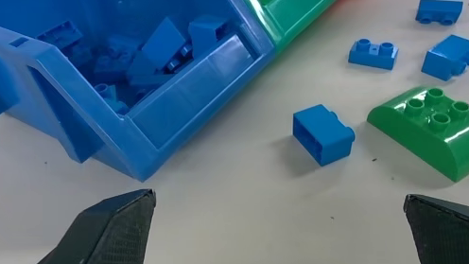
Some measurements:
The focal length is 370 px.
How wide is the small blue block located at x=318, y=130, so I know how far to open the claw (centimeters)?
roughly 2.3 cm

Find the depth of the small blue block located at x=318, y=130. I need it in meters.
It's roughly 0.194 m from the lens.

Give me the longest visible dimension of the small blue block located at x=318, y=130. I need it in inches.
Maybe 1.3 in.

